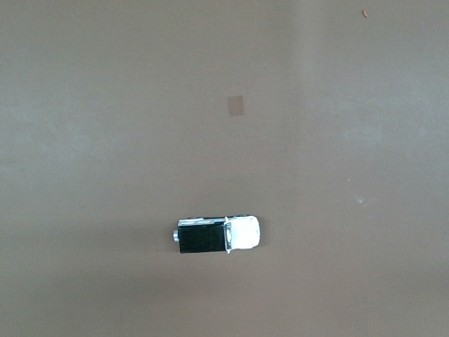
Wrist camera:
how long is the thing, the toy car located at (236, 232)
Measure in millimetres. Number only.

136

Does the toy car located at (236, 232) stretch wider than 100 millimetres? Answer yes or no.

No.

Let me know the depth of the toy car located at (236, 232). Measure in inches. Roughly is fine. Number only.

22

